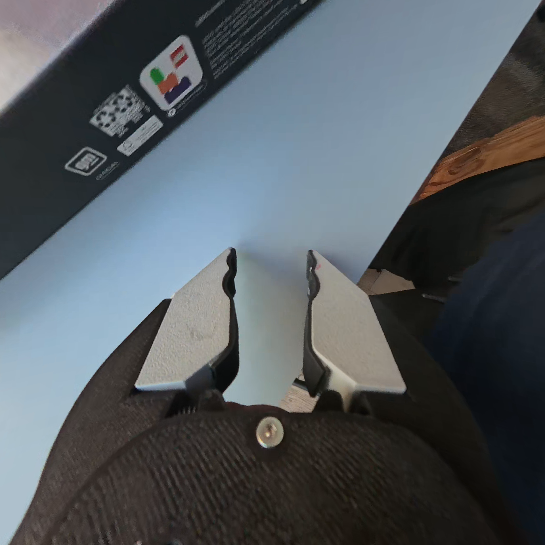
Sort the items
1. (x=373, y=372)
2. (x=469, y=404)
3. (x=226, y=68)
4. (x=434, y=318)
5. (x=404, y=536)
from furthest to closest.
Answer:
(x=434, y=318) > (x=469, y=404) > (x=226, y=68) > (x=373, y=372) > (x=404, y=536)

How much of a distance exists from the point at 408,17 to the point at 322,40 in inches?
2.16

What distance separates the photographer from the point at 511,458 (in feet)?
0.427

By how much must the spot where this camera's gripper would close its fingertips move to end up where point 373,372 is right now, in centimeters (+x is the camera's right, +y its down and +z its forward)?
(3.0, 4.4, -8.6)

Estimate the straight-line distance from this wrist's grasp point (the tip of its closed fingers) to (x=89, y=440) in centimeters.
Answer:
12.1

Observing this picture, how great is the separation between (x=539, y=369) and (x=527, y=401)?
0.064 feet

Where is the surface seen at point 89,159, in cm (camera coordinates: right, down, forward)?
(-9.9, -6.1, 12.4)

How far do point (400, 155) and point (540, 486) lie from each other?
19.8cm

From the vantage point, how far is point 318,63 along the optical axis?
146 mm

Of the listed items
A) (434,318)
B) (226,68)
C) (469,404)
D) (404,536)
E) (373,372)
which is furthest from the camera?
(434,318)

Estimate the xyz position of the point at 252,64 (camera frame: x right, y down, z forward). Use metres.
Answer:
(-0.013, -0.133, 0.146)

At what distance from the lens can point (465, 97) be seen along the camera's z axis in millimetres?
150

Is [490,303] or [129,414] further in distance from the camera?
[490,303]

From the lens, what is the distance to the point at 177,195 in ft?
0.509

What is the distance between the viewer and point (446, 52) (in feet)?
0.479

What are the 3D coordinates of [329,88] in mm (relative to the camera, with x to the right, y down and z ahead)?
(37, -119, 148)

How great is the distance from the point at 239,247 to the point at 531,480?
208mm

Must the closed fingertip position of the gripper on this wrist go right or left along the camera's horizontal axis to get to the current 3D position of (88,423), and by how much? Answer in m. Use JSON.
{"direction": "left", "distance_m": 0.043}

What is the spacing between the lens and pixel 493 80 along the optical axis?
85.9cm

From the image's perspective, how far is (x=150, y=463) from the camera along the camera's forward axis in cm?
4.5

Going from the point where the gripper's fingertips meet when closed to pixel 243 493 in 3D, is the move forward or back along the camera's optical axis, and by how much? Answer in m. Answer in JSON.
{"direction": "back", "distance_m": 0.111}

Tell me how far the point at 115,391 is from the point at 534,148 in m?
0.868

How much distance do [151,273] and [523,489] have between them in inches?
9.92

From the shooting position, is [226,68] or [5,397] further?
[5,397]

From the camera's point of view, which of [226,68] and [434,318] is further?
[434,318]

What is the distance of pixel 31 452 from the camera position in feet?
0.581

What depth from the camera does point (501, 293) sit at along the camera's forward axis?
166 mm
